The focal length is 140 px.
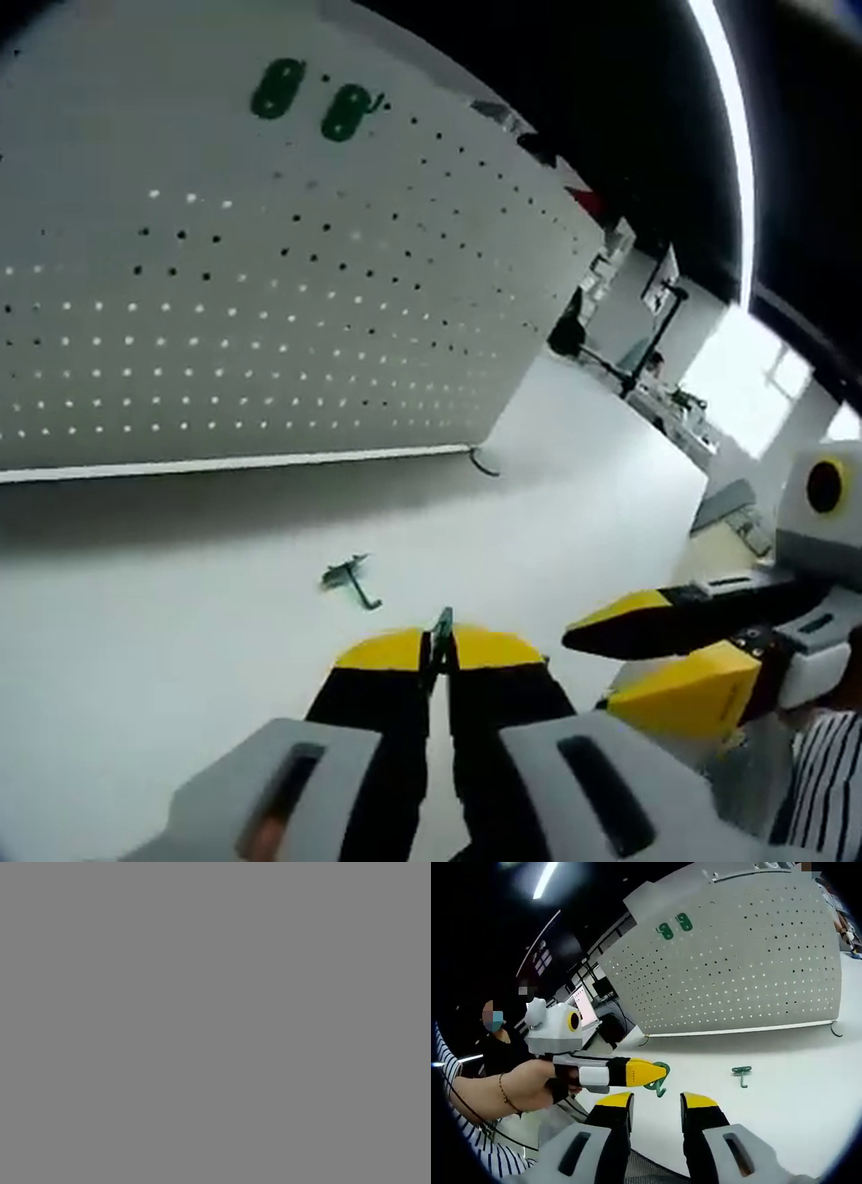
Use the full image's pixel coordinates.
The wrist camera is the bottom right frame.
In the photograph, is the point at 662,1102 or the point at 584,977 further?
the point at 584,977

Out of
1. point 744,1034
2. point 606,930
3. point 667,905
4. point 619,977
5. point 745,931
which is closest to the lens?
point 745,931

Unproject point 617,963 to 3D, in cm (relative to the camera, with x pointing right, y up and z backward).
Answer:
(-12.3, 20.7, -41.8)

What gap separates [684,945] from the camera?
284mm

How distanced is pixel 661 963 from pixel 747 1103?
0.376 metres

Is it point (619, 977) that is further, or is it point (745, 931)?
point (619, 977)

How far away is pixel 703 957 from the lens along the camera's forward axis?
0.279 meters

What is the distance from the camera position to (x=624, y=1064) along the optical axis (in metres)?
0.143

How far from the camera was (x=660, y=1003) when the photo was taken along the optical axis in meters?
0.443

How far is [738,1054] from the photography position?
0.969 ft

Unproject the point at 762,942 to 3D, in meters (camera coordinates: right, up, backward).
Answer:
(0.215, 0.168, -0.185)

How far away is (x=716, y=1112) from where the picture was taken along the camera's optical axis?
0.220ft

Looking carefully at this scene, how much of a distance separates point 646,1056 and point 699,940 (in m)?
0.390

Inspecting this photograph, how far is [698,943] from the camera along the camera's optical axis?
26.5cm

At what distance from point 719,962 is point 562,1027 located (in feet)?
1.035

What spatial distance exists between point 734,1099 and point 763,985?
0.251m

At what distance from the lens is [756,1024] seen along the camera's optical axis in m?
0.308
